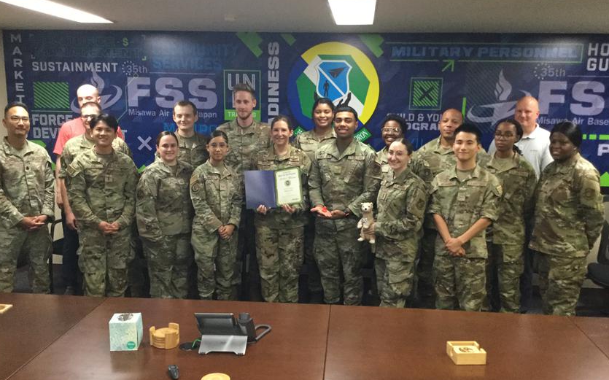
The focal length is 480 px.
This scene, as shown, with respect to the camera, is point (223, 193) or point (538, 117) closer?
point (223, 193)

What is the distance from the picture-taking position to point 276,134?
4.00 m

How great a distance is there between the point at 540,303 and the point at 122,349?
13.6 feet

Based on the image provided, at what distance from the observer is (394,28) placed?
16.3 ft

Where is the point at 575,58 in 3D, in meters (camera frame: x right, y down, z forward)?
(2.84, -1.38, 5.08)

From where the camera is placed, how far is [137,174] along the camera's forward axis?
4.00 m

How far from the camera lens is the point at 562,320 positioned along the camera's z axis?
237cm

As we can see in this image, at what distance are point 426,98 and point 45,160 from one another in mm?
3821

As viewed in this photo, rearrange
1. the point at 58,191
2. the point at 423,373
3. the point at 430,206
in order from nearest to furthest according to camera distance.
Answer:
the point at 423,373 → the point at 430,206 → the point at 58,191

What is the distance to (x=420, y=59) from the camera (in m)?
5.26

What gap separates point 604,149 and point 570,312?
2.40 m

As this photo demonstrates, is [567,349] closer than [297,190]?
Yes

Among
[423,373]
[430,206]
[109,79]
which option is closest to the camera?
[423,373]

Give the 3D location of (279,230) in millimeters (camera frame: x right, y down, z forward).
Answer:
(-208, 336, 4056)

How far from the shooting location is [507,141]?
148 inches

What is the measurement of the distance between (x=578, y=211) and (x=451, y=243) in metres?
0.99

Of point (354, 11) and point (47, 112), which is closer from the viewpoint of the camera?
point (354, 11)

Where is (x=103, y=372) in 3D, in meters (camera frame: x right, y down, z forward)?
(-0.76, 0.69, 1.84)

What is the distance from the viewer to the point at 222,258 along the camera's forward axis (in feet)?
13.2

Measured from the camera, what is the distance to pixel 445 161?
412cm

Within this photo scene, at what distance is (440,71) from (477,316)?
11.5 feet

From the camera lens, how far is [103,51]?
5540 mm

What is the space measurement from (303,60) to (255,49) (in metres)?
0.55
